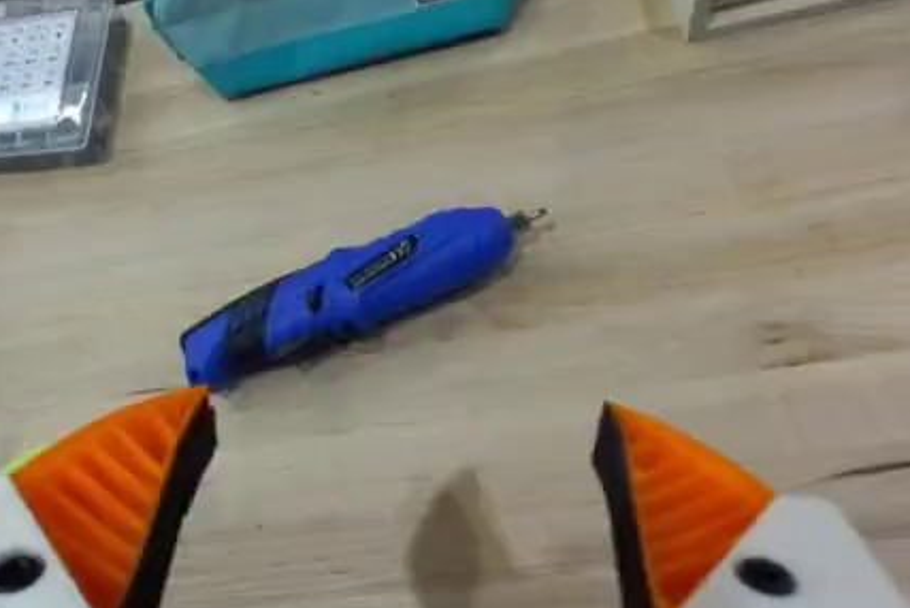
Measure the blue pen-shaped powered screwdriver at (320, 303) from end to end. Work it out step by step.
True size ≈ 23.0 cm
Edge pixels: (186, 357), (544, 214)
Size in the image = √((544 − 186)² + (357 − 214)²) = 386 px
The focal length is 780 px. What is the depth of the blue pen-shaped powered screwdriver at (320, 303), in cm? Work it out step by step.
Distance = focal length × true size ÷ size in the image = 780 × 23.0 ÷ 386 = 46.5 cm
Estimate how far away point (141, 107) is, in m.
0.568
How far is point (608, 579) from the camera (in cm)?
40.0
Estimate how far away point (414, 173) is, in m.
0.500
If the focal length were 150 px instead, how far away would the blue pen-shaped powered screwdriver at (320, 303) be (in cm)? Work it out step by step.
Distance = focal length × true size ÷ size in the image = 150 × 23.0 ÷ 386 = 8.9 cm
